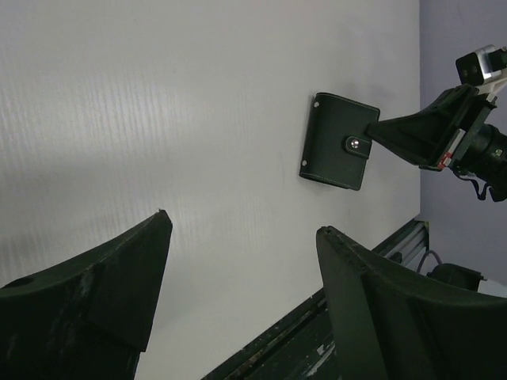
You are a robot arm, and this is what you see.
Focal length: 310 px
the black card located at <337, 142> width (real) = 8 cm.
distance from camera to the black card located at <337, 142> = 37 cm.
